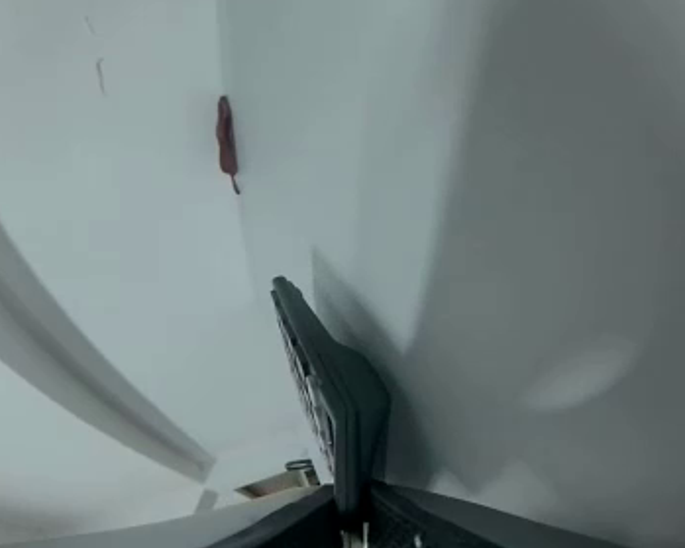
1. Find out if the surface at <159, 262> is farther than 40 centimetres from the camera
yes
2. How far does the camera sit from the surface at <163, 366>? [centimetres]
92.6 centimetres
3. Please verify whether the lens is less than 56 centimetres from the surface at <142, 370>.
no
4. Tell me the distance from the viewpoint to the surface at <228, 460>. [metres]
1.622 metres
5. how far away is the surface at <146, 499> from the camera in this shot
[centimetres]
128.0 centimetres
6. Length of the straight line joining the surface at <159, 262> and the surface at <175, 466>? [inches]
47.9 inches
